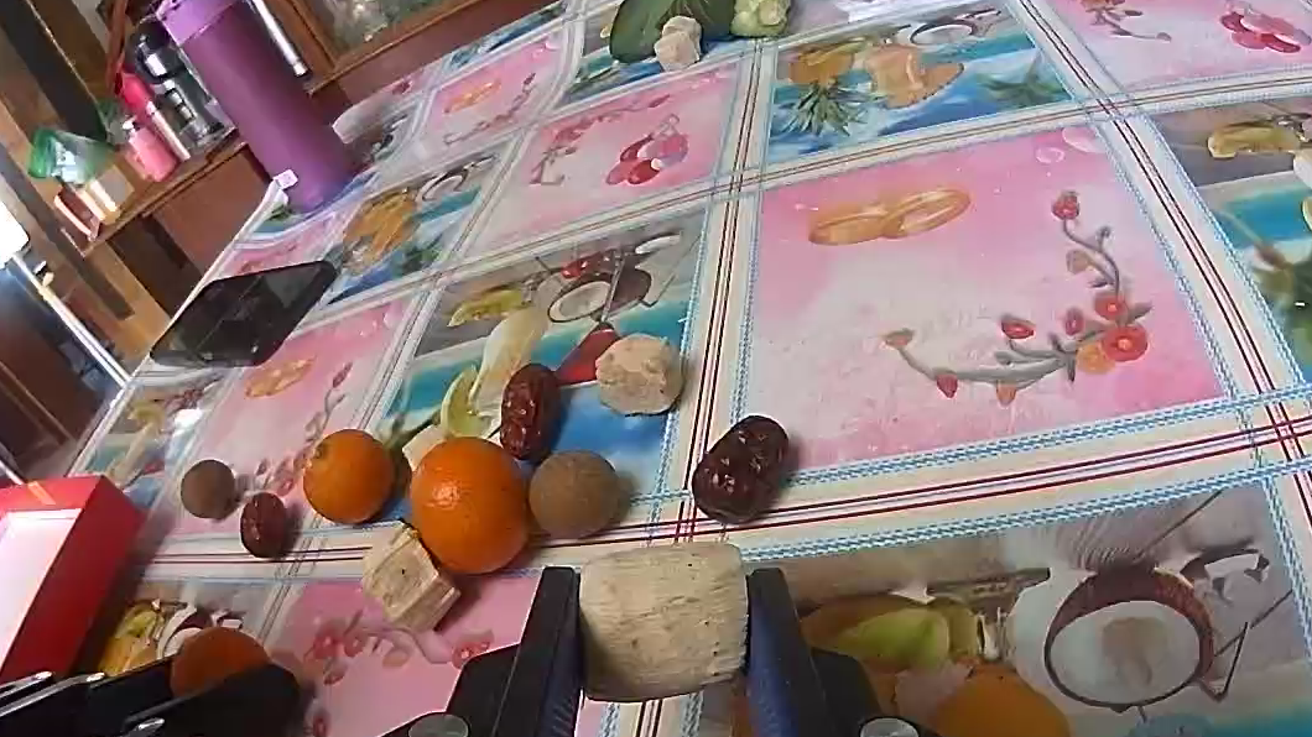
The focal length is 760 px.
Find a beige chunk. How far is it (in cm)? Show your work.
Location: (662, 615)
Edges: (659, 547), (669, 695)
Size in the image = √((669 − 659)² + (695 − 547)²) = 148 px
Actual size ≈ 2.3 cm
Depth = focal length × actual size ÷ size in the image = 760 × 2.3 ÷ 148 = 11.8 cm
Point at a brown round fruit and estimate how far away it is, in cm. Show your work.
Location: (573, 492)
Edges: (529, 494), (624, 494)
Size in the image = 624 − 529 = 95 px
Actual size ≈ 2.4 cm
Depth = focal length × actual size ÷ size in the image = 760 × 2.4 ÷ 95 = 19.2 cm
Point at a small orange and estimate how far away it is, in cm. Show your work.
Location: (470, 497)
Edges: (458, 436), (477, 572)
Size in the image = √((477 − 458)² + (572 − 436)²) = 137 px
Actual size ≈ 3.4 cm
Depth = focal length × actual size ÷ size in the image = 760 × 3.4 ÷ 137 = 18.9 cm
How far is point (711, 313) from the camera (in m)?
0.236
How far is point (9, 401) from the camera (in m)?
2.808
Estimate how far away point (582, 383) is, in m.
0.239
